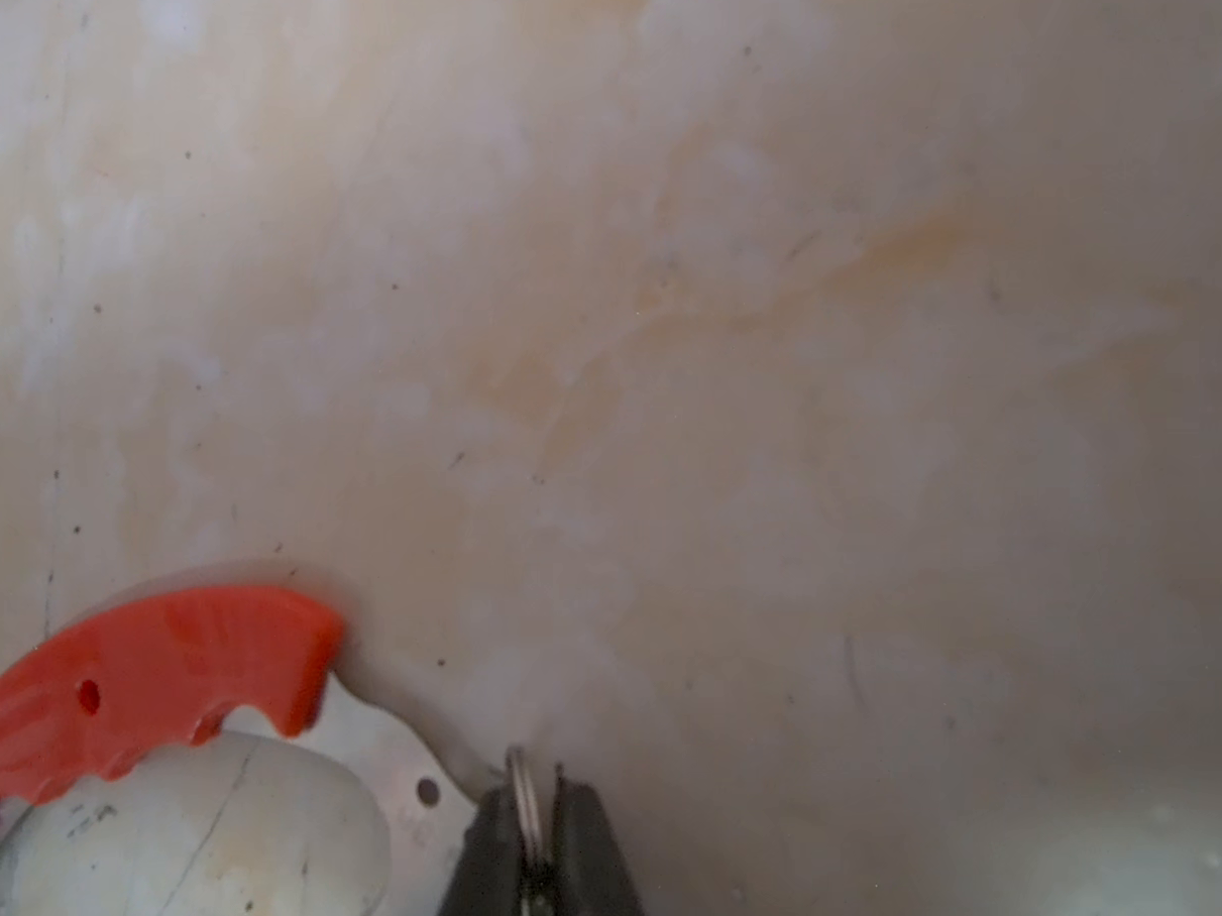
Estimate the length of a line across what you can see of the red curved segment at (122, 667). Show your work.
True size ≈ 2.6 cm
Edges: (104, 612), (150, 749)
Size in the image = √((150 − 104)² + (749 − 612)²) = 145 px
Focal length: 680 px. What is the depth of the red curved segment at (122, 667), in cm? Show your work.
Distance from the camera = focal length × true size ÷ size in the image = 680 × 2.6 ÷ 145 = 12.2 cm
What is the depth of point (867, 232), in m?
0.086
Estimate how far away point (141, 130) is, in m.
0.140
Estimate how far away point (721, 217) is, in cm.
9.3
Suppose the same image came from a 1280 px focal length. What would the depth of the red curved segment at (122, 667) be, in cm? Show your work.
Distance from the camera = focal length × true size ÷ size in the image = 1280 × 2.6 ÷ 145 = 23.0 cm
